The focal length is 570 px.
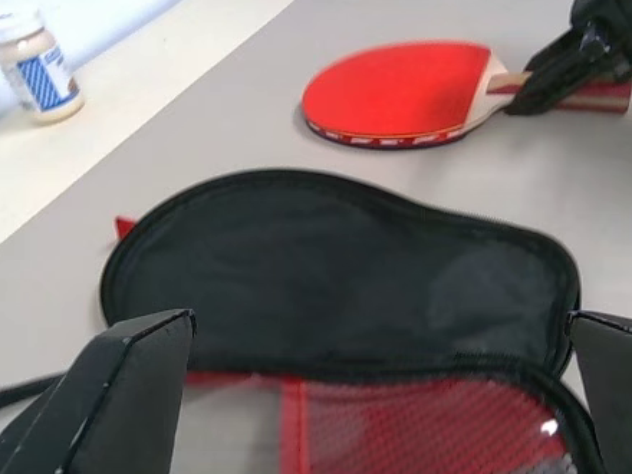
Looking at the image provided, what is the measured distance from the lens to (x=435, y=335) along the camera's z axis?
29.0 centimetres

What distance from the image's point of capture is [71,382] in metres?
0.068

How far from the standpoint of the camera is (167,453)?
3.35 inches

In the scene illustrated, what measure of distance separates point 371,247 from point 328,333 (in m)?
0.075

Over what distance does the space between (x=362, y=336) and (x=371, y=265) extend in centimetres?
6.0

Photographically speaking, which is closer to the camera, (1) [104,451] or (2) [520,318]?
(1) [104,451]

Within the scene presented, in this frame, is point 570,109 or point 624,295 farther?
point 570,109

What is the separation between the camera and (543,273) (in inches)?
11.77

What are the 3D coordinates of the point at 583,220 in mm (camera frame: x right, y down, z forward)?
(167, -10, 347)

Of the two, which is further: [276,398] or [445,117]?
[445,117]

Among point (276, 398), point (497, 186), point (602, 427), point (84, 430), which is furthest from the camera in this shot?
point (497, 186)

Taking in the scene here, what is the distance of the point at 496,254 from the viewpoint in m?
0.323

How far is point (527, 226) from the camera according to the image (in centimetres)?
35.1

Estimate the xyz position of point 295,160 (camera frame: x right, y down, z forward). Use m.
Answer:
(-0.016, -0.061, 0.460)

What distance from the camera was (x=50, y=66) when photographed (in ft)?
2.012

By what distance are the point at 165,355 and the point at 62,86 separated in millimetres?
619

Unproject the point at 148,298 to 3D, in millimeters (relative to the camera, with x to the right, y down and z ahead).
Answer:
(-101, 37, 345)

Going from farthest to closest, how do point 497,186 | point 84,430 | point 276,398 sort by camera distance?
point 497,186, point 276,398, point 84,430

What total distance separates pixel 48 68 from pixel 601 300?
574 mm

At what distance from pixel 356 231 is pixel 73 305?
0.182 metres

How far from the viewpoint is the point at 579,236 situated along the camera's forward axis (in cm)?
33.7

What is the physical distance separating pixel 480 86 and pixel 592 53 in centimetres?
10.0

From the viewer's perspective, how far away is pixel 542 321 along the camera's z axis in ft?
0.897
